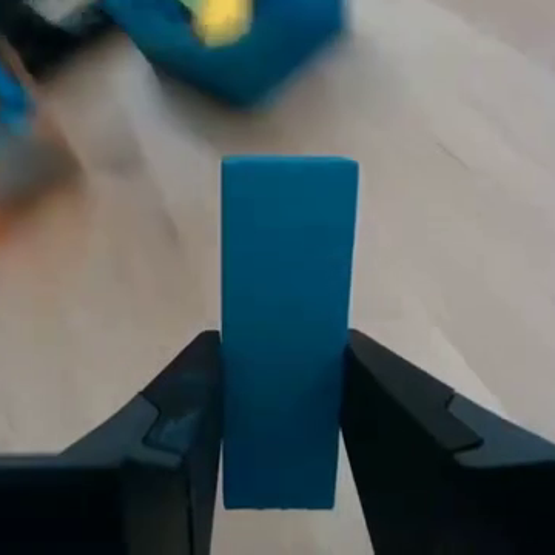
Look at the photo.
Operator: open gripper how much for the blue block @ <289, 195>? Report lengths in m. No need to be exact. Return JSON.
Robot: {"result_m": 0.02}
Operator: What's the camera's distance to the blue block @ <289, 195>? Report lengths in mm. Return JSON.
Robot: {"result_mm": 90}
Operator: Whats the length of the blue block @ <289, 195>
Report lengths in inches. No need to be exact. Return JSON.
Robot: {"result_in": 3}
